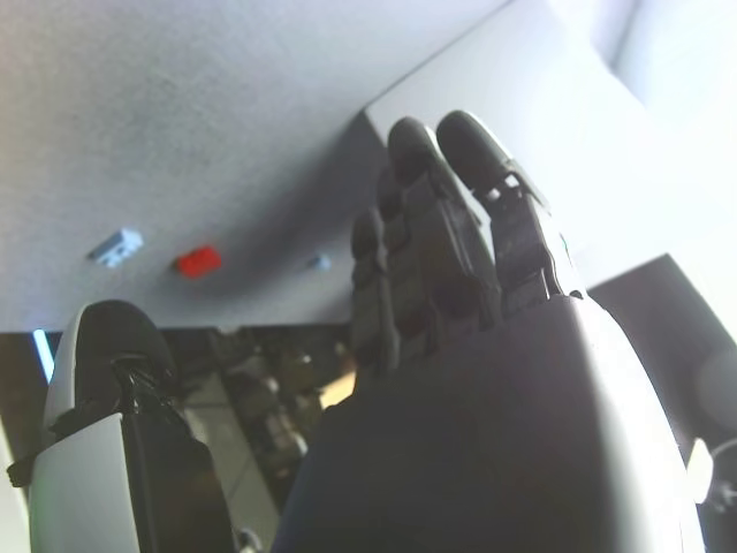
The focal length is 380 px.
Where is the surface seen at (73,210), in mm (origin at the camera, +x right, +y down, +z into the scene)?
(-200, -52, 233)

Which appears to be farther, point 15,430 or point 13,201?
point 15,430

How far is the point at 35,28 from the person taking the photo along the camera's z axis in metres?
0.14

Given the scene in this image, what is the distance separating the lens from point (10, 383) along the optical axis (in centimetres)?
47.9

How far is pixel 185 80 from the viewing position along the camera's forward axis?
0.637 feet

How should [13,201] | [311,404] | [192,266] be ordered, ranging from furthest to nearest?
1. [311,404]
2. [192,266]
3. [13,201]

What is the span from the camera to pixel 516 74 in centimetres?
25.0

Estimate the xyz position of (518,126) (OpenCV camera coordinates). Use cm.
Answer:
(8.1, -10.9, 24.6)

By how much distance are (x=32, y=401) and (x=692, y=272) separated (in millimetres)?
910

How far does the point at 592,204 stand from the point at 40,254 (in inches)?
14.21

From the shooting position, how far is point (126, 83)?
0.18m

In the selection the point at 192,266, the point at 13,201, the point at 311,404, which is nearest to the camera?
the point at 13,201

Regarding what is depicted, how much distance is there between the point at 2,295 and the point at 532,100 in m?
0.40

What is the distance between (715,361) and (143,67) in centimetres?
69.0

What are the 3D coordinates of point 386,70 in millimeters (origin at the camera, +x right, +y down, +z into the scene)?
(-5, -152, 258)

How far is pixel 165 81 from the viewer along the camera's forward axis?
0.19 meters

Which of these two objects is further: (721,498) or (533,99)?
(721,498)

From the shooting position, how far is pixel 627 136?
0.749 feet

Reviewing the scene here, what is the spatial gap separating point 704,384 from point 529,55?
52.9cm

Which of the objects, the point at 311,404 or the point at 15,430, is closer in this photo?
the point at 15,430

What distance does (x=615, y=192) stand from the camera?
0.23m

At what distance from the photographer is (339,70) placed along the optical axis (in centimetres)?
23.9

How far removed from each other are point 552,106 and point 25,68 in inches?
10.70
